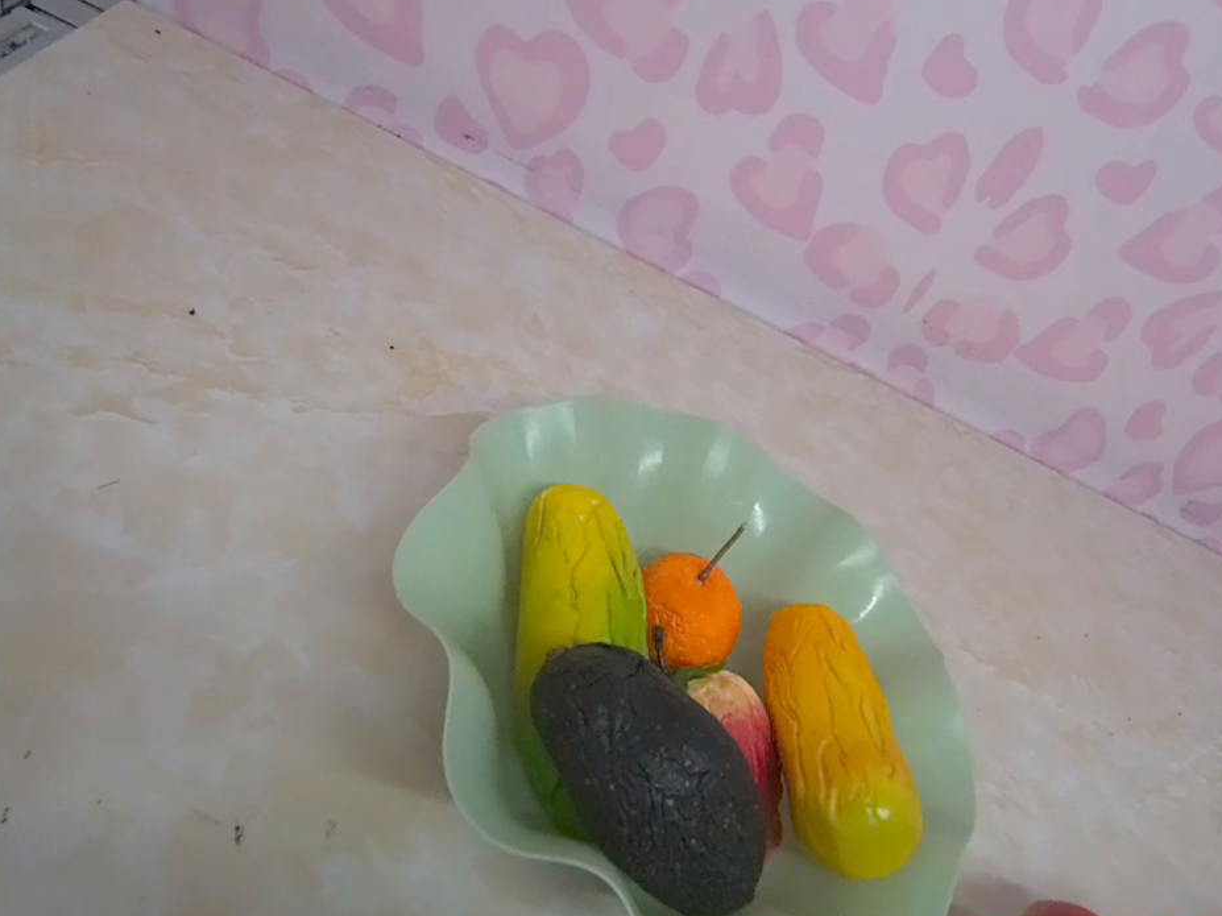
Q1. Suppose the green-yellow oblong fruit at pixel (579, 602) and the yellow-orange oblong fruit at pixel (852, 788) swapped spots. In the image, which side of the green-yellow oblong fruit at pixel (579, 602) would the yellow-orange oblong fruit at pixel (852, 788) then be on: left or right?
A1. left

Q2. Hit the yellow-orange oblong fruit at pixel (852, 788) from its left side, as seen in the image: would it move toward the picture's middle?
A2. no

